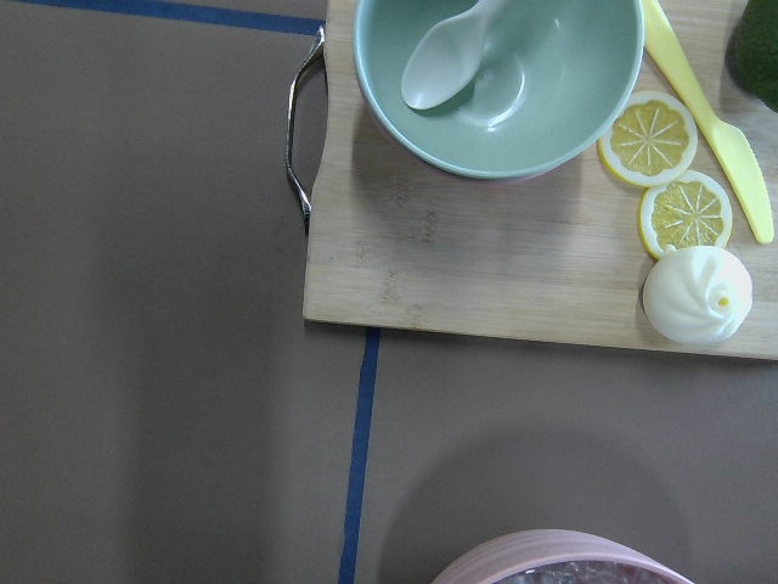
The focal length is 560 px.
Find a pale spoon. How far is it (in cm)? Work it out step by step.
Position in the image: (456, 55)
Edge pixels: (425, 34), (481, 63)
Size in pixels = √((481 − 425)² + (63 − 34)²) = 63 px
Real size ≈ 3.3 cm
Depth = focal length × real size ÷ size in pixels = 560 × 3.3 ÷ 63 = 29.3 cm
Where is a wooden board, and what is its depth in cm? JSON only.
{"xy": [486, 269], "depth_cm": 34.0}
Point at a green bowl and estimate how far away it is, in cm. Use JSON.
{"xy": [582, 111], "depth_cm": 28.3}
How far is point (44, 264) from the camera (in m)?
0.339
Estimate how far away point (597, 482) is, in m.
0.354
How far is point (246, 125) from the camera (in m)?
0.341
